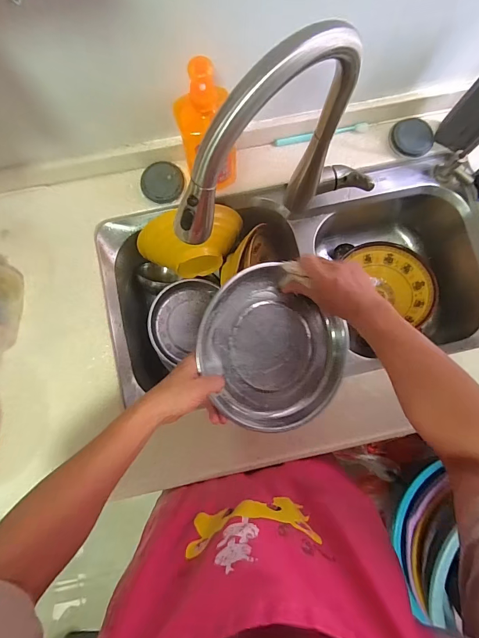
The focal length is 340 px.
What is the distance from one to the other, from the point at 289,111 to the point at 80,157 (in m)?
0.390

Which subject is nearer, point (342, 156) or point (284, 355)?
point (284, 355)

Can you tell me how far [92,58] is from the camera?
0.506 metres

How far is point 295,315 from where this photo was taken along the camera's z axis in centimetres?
55.8

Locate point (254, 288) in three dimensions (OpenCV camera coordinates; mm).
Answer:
(23, -47, 523)

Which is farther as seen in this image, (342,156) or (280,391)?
(342,156)

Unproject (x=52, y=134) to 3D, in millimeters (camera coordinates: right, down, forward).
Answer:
(-317, -312, 574)

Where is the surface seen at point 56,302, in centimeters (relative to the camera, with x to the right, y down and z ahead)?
(-34.9, -3.2, 64.7)

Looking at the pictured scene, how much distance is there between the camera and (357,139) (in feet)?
2.272

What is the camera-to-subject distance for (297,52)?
0.283 meters

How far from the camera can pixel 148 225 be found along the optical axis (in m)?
0.677

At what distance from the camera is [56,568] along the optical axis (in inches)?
14.21

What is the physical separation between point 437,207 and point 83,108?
2.468 feet

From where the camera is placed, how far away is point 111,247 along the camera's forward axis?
0.687 meters

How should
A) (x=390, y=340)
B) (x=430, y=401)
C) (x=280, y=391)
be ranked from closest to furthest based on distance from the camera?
(x=430, y=401)
(x=390, y=340)
(x=280, y=391)

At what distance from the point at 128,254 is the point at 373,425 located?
0.590 metres

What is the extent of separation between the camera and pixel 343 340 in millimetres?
557

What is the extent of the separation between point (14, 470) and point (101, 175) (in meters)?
0.575

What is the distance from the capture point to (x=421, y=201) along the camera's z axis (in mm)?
818

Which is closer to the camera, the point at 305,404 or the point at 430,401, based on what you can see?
the point at 430,401

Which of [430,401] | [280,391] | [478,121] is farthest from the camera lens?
[478,121]

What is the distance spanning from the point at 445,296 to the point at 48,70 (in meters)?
0.879

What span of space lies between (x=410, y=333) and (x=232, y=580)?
1.102ft
